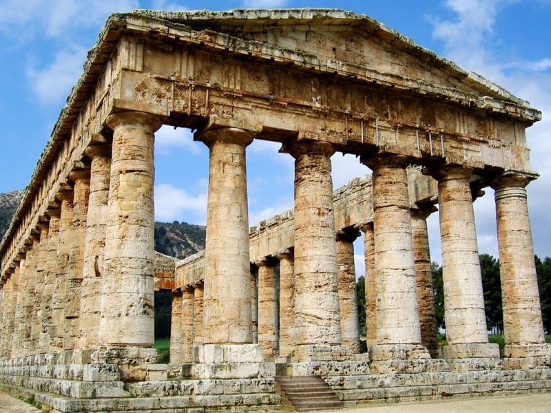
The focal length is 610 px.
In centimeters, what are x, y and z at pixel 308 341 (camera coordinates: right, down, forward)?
(92, 381, 1713)

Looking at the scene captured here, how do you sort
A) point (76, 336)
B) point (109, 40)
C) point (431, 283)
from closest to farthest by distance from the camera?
point (109, 40) → point (76, 336) → point (431, 283)

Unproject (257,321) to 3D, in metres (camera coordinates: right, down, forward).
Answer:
(-0.96, 6.30, 33.25)

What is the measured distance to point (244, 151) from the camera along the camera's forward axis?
696 inches

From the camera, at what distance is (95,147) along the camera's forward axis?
62.3ft

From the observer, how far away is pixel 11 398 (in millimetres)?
21807

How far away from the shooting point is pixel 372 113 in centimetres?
2001

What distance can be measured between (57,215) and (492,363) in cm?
1820

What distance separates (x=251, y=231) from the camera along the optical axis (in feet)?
113

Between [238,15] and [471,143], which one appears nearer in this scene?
[238,15]

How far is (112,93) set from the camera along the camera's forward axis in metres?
16.6

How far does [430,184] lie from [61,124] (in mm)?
14611

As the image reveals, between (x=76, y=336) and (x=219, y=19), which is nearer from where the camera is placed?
(x=219, y=19)

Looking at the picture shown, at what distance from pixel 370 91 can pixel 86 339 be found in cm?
1187

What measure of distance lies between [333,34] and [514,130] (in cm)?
863

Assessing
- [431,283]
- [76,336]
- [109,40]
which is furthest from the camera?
[431,283]

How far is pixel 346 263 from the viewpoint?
86.8ft

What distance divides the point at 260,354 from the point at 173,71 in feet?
26.5

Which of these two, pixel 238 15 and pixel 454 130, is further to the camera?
pixel 454 130

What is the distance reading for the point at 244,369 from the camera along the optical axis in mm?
15514

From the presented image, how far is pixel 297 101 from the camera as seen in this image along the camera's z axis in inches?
728

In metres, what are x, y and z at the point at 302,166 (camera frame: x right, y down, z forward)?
(0.82, -1.24, 18.71)

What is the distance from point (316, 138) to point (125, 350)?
831cm
